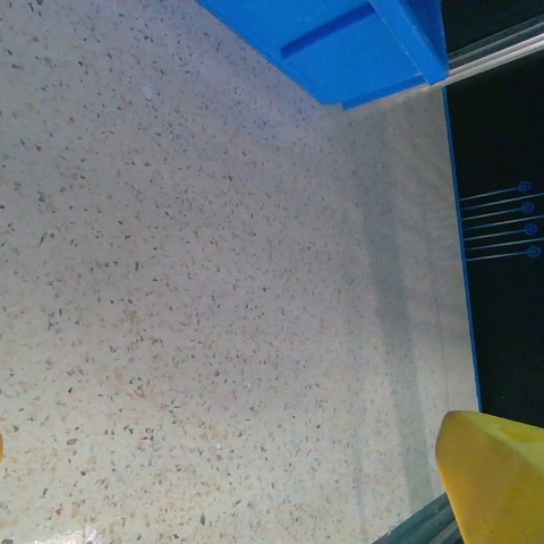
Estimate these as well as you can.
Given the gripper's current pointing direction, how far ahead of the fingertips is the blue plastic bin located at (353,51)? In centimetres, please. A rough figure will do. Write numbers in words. twenty-eight centimetres
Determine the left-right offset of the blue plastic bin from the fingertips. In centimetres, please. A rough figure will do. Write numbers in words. nine centimetres right
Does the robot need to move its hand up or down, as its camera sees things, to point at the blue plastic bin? up
